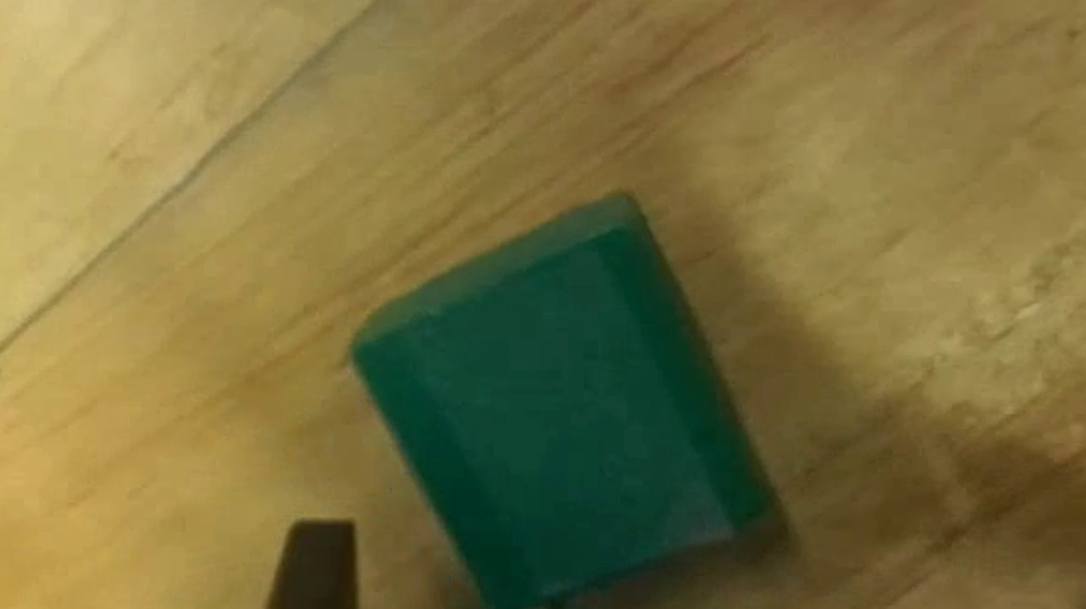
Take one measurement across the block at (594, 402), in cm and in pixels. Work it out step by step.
True size ≈ 3.6 cm
Edges: (420, 487), (710, 346)
Size in pixels = √((710 - 420)² + (487 - 346)²) = 322 px
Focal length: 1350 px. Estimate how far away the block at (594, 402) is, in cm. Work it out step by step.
Distance = focal length · true size / size in pixels = 1350 · 3.6 / 322 = 15.1 cm
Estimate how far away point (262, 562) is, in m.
0.19
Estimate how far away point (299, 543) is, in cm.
14.7
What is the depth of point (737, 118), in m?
0.17
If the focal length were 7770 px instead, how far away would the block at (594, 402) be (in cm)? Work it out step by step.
Distance = focal length · true size / size in pixels = 7770 · 3.6 / 322 = 86.9 cm
